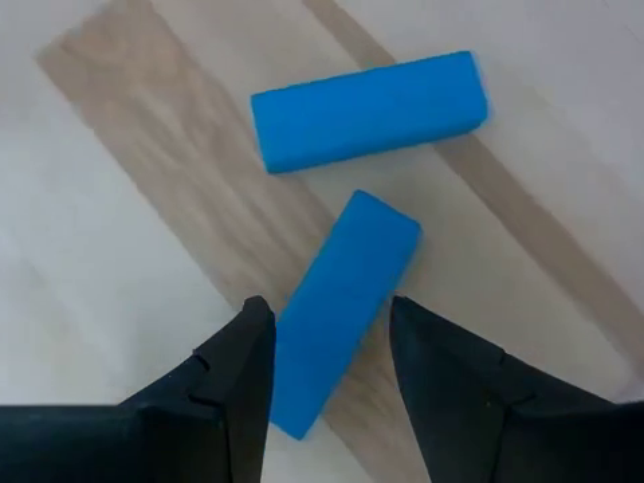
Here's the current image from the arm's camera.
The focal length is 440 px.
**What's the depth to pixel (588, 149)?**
0.162 m.

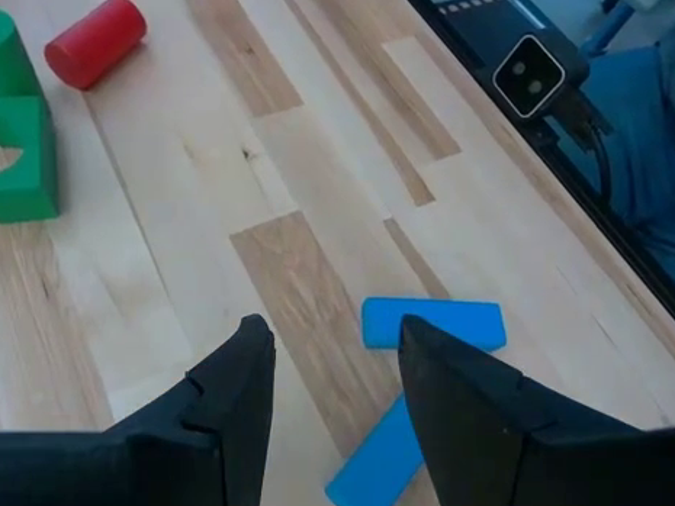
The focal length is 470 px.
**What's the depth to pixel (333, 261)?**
0.270 m.

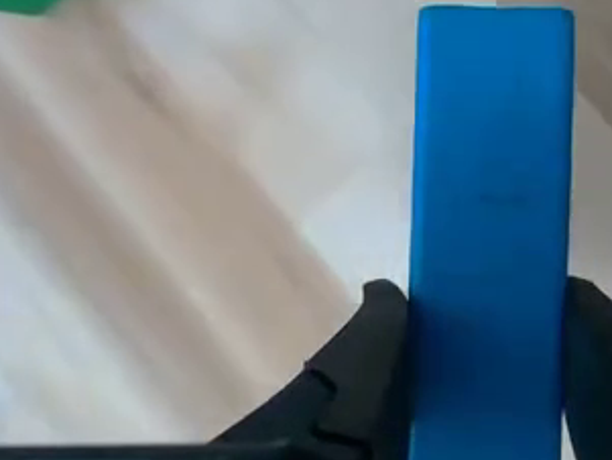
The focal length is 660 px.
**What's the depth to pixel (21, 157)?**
0.242 m.

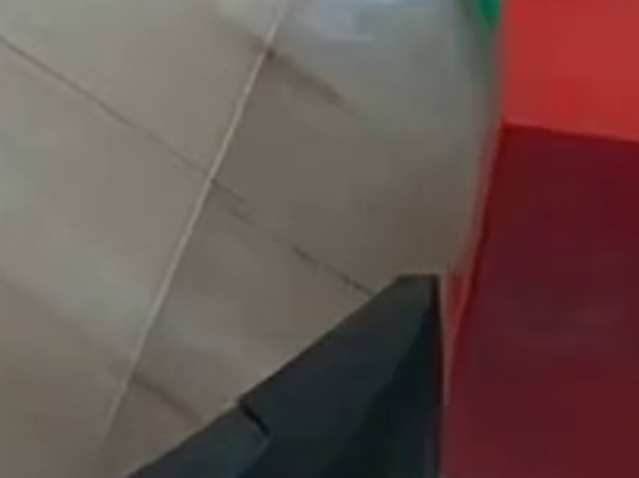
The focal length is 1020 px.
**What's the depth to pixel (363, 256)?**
0.160 m.

